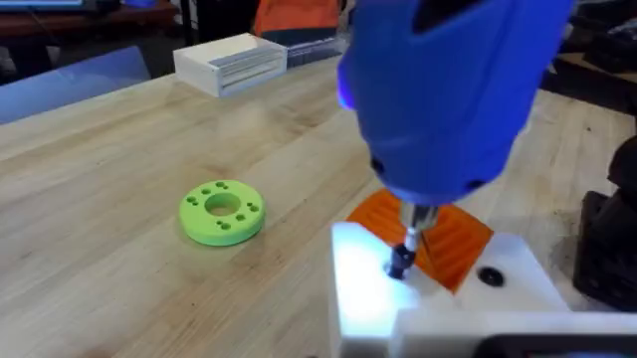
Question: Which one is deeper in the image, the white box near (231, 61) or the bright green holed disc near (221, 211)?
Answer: The white box is further.

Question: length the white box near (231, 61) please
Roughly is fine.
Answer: I'd guess 21 centimetres.

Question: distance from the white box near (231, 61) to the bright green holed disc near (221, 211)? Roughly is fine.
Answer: Somewhere around 35 centimetres.

